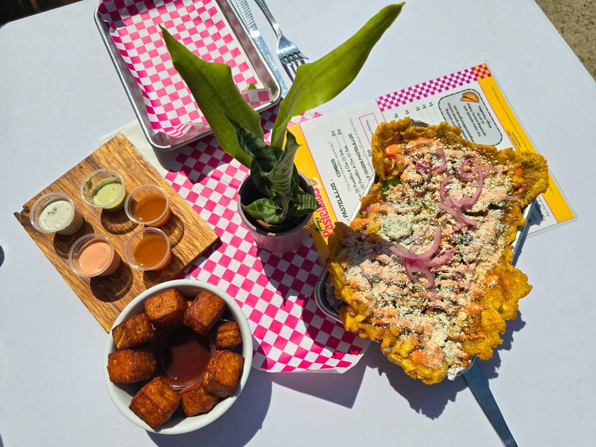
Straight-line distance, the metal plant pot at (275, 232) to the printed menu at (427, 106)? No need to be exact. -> Close to 295 mm.
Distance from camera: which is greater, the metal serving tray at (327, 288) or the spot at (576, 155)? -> The spot at (576, 155), I'd say.
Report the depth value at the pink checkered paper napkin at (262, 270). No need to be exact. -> Depth: 558 mm.
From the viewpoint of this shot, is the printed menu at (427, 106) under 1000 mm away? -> yes
